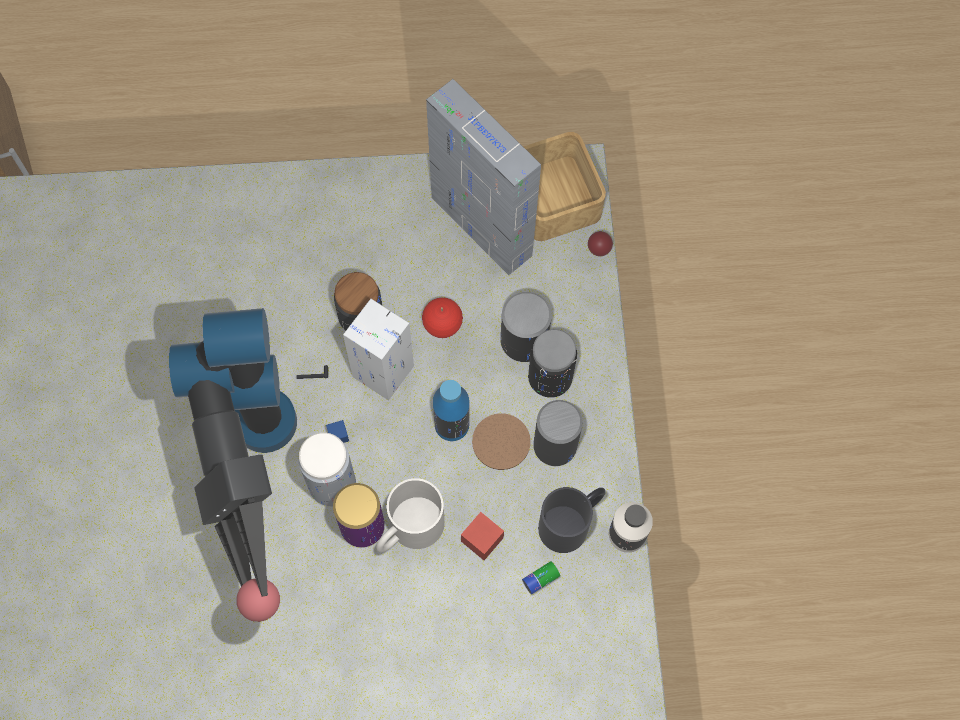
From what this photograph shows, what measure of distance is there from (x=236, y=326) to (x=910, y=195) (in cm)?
199.4

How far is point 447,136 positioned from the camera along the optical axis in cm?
202.7

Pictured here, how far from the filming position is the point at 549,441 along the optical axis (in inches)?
79.28

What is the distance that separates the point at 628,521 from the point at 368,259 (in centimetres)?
60.4

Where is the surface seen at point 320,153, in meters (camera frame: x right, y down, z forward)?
(-0.376, -0.487, 3.338)

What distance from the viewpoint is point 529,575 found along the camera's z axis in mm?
2044

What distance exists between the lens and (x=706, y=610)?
2.965 m

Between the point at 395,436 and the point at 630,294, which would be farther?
the point at 630,294

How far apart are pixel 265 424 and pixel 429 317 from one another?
297 millimetres

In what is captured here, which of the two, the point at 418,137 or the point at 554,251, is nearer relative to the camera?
the point at 554,251

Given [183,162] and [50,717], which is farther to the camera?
[183,162]

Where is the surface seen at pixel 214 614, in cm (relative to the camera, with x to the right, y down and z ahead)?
(-38.3, 36.7, 204.1)

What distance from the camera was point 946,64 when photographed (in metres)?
3.435

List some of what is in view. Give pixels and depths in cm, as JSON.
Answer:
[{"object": "jar", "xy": [325, 466], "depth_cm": 196.1}, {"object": "box", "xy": [482, 176], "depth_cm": 202.3}]

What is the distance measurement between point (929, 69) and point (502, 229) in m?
1.768

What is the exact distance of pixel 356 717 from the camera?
1.992m

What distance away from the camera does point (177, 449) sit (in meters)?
2.128

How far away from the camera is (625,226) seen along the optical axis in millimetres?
3277
